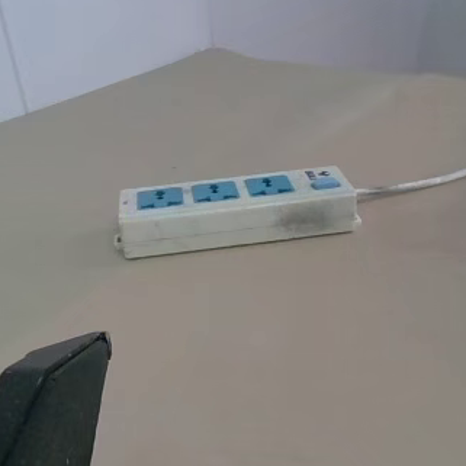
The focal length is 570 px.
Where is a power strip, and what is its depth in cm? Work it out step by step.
Pixel: (238, 217)
Opposite edges: (117, 225), (356, 196)
Size in the image = √((356 - 117)² + (225 - 196)²) = 241 px
True size ≈ 16.6 cm
Depth = focal length × true size / size in the image = 570 × 16.6 / 241 = 39.3 cm
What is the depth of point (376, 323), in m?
0.33
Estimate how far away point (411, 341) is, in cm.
31.2
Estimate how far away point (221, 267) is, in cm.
38.3
